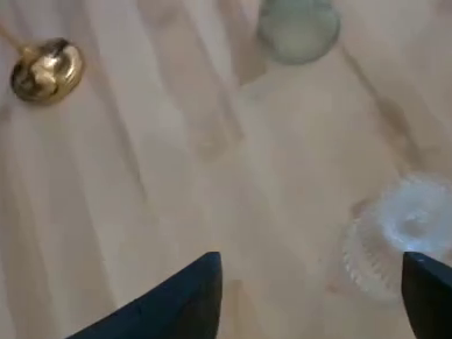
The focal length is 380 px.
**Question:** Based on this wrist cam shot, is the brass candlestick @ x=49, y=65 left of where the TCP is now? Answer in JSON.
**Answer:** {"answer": true}

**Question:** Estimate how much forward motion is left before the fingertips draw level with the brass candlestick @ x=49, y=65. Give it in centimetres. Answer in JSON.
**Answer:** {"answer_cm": 25.3}

